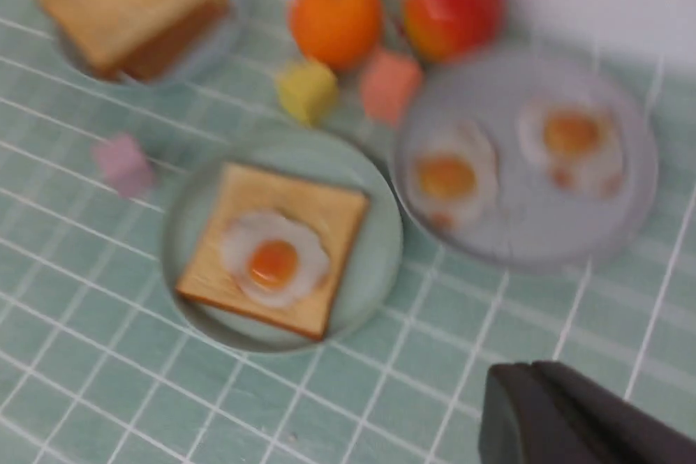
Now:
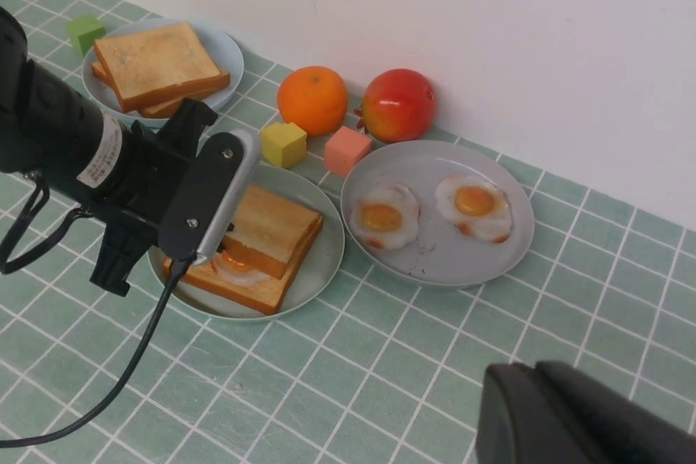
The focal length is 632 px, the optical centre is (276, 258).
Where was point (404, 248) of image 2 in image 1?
[482, 219]
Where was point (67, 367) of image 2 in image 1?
[92, 430]
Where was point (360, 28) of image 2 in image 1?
out of view
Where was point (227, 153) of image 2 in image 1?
moved
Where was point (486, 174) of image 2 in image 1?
[581, 86]
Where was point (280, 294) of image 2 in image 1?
[325, 312]
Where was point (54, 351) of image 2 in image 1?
[75, 410]
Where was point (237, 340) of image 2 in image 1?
[285, 375]
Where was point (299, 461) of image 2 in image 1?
out of view
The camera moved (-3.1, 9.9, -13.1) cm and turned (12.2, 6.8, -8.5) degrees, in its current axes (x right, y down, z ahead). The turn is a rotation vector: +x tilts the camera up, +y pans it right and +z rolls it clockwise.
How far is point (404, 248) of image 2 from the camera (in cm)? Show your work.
Same point in image 1: (482, 219)
Lens distortion: small
Corrected for the turn = (482, 219) rotated by (-12.2, -6.8, 8.5) degrees = (398, 378)
Shift in y = 378 - 248 = 130 px
Pixels from centre = 378 - 258 = 120 px
Depth = (focal length * move down - pixels from centre * move ahead) / shift = (632 * 9.9 - 120 * (-13.1)) / 130 = (6256.8 - (-1572)) / 130 = 7828.8 / 130 = 60.2 cm
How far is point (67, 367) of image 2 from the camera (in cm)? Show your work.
Same point in image 1: (92, 430)
Lens distortion: small
Corrected for the turn = (92, 430) rotated by (-12.2, -6.8, 8.5) degrees = (-50, 558)
Shift in y = 558 - 367 = 191 px
Pixels from centre = 558 - 258 = 300 px
Depth = (focal length * move down - pixels from centre * move ahead) / shift = (632 * 9.9 - 300 * (-13.1)) / 191 = (6256.8 - (-3930)) / 191 = 10186.8 / 191 = 53.3 cm
